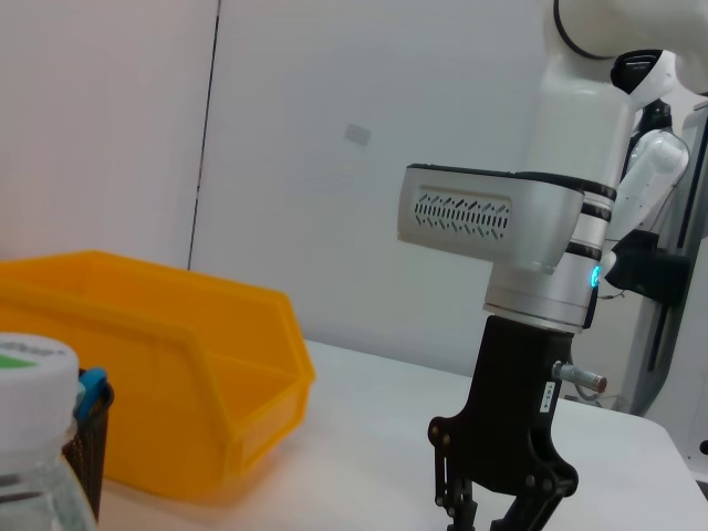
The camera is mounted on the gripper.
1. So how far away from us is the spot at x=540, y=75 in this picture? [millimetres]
767 millimetres
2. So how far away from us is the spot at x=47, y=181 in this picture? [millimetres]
594 millimetres
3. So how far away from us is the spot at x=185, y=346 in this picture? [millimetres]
400 millimetres
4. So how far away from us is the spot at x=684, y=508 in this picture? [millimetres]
544 millimetres
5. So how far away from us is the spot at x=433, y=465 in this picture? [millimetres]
546 millimetres
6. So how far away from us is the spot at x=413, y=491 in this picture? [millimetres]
496 millimetres
